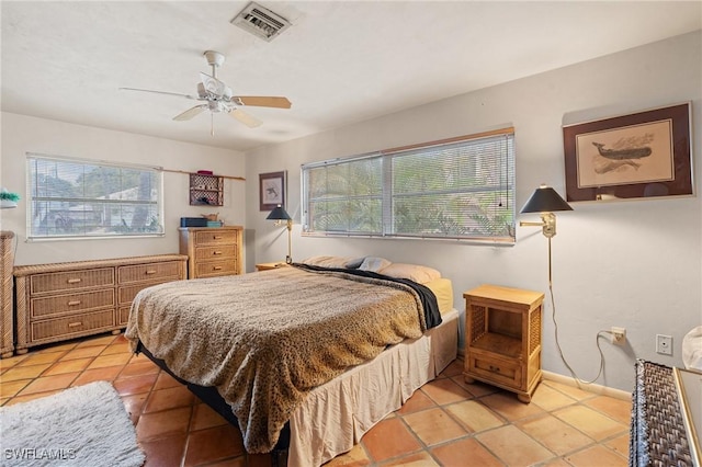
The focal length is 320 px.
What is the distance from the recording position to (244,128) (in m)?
3.93

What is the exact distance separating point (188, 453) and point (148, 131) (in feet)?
12.3

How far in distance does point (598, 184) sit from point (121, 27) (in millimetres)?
3240

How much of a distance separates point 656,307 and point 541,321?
69cm

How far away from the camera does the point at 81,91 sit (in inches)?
110

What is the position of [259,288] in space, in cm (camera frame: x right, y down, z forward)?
(-73, 44, 257)

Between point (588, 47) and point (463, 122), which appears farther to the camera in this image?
point (463, 122)

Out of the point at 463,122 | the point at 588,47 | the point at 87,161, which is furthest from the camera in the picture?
the point at 87,161

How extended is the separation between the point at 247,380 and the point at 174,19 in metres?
1.99

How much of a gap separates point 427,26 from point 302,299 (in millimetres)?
1897

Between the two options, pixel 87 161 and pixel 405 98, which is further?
pixel 87 161

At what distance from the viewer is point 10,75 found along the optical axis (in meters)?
2.48

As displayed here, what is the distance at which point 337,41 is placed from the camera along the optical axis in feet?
6.76

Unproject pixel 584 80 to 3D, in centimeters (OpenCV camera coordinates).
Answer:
(169, -111, 233)

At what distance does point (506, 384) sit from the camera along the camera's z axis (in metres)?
2.28

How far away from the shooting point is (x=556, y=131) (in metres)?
2.44

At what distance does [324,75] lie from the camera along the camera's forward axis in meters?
2.54

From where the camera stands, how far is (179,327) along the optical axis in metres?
2.03

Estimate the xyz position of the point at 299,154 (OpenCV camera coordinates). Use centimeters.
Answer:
(-70, -109, 439)

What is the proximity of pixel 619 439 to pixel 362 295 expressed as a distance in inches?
66.9

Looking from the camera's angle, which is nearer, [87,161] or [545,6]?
[545,6]

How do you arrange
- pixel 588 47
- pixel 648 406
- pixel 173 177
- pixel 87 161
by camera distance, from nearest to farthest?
pixel 648 406
pixel 588 47
pixel 87 161
pixel 173 177

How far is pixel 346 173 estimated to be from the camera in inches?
154
